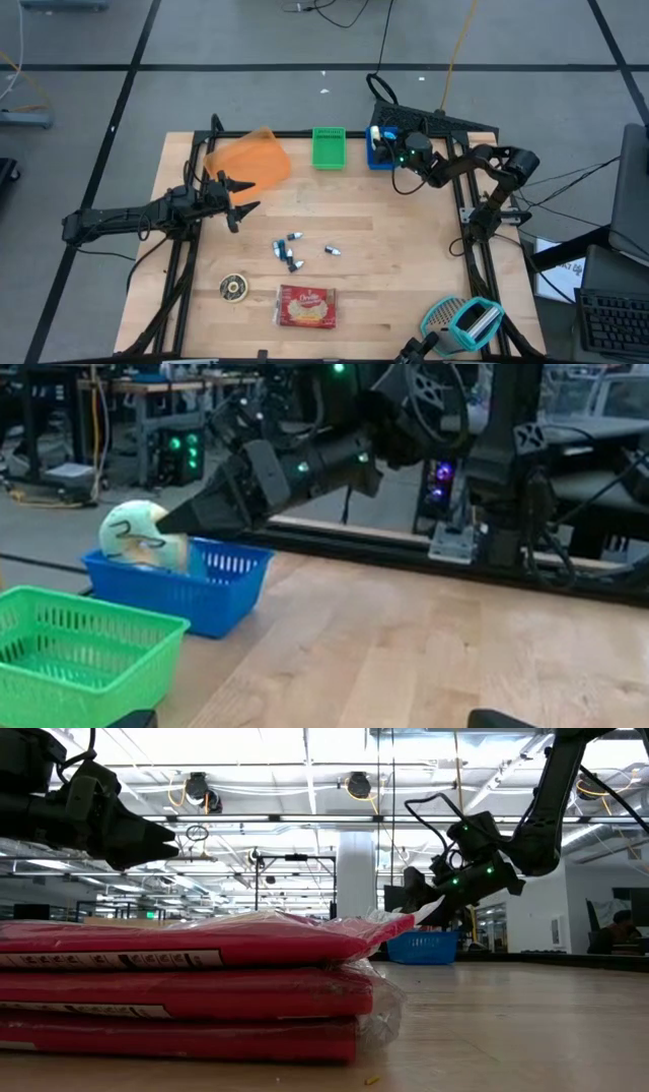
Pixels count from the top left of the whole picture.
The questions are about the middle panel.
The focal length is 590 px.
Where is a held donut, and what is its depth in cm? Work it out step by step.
Pixel: (133, 531)
Endpoints: (143, 563), (155, 501)
Size in the image = sqrt((155 - 143)**2 + (563 - 501)**2) = 63 px
True size ~ 5.8 cm
Depth = focal length * true size / size in the image = 590 * 5.8 / 63 = 54.3 cm
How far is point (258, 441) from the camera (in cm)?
45.3
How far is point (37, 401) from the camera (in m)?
3.65
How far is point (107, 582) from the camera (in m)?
0.53
